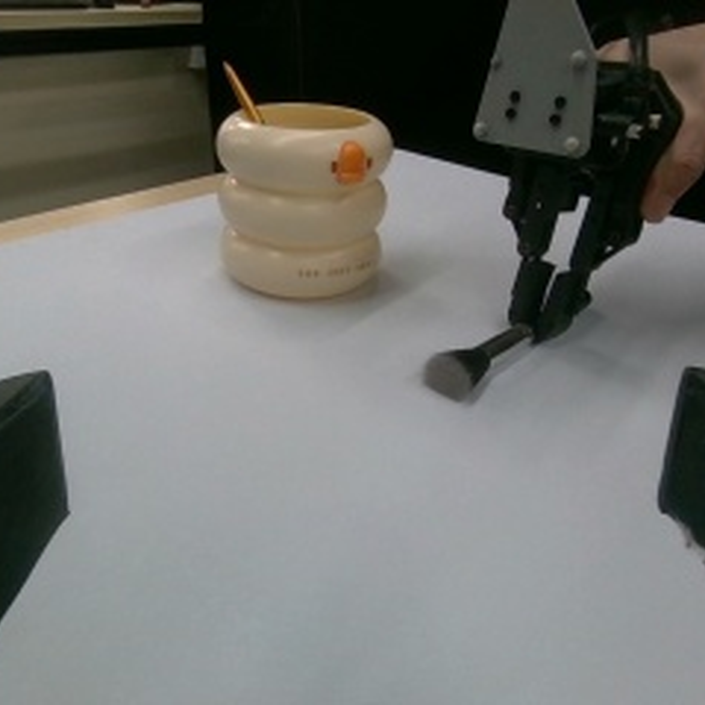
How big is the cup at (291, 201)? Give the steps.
Actual span ≈ 9.7 cm
Endpoints: (218, 201), (386, 201)
Span in the image = 386 − 218 = 168 px
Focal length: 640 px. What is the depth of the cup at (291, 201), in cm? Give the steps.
Depth = focal length × actual span ÷ span in the image = 640 × 9.7 ÷ 168 = 37.0 cm
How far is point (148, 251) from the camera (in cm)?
43.9
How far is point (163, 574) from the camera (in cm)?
20.7
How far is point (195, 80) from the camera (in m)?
1.819
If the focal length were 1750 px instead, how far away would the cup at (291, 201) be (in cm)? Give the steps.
Depth = focal length × actual span ÷ span in the image = 1750 × 9.7 ÷ 168 = 101.0 cm
